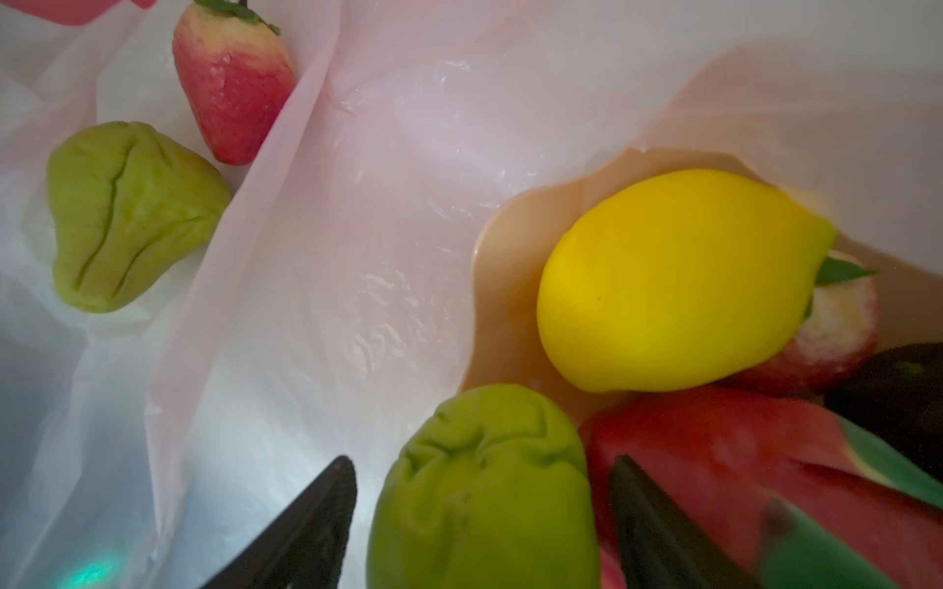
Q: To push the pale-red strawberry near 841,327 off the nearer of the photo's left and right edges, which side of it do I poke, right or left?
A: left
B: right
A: A
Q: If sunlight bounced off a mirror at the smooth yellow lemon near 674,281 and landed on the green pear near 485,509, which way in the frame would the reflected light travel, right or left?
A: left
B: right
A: A
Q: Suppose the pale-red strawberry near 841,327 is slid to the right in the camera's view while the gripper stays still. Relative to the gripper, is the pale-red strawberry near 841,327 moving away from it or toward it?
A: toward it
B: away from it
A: B
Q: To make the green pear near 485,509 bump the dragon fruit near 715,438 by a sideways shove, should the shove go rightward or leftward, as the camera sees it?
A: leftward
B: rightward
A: B
